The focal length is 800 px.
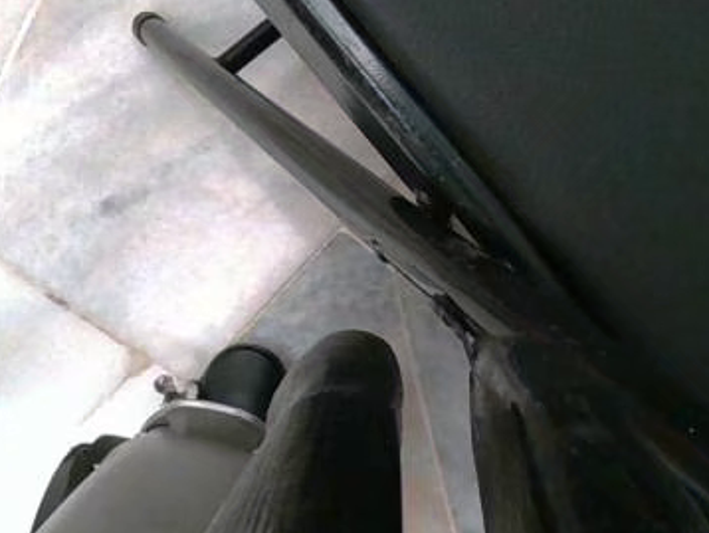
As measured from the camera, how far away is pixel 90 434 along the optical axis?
2.130 feet

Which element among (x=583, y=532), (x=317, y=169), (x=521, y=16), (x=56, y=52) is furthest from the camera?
(x=56, y=52)

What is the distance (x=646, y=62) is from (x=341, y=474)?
0.667 ft

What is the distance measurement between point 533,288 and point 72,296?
0.503 meters

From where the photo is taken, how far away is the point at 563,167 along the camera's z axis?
0.236m

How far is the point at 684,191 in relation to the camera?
0.236m

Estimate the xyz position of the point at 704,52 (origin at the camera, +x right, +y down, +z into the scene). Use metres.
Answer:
(0.105, -0.064, 0.236)

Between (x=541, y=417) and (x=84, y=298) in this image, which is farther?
(x=84, y=298)

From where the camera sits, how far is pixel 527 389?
0.078 meters

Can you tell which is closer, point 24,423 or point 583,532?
point 583,532

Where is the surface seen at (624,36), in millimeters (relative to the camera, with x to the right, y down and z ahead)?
(80, -67, 234)

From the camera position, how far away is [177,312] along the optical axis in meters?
0.647

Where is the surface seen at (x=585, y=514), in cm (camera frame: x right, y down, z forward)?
(1.8, 2.0, 6.2)

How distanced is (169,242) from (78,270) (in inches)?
2.91

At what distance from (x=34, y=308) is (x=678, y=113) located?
1.785ft

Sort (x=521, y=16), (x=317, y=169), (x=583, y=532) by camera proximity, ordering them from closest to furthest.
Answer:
1. (x=583, y=532)
2. (x=521, y=16)
3. (x=317, y=169)

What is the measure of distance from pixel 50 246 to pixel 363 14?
465 millimetres

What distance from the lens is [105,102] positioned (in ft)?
2.066

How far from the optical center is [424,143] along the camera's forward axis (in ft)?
0.798

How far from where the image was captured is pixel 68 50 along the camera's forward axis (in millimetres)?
627

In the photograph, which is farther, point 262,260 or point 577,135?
point 262,260

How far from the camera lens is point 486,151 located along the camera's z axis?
9.37 inches

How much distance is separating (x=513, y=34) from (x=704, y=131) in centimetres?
6.4
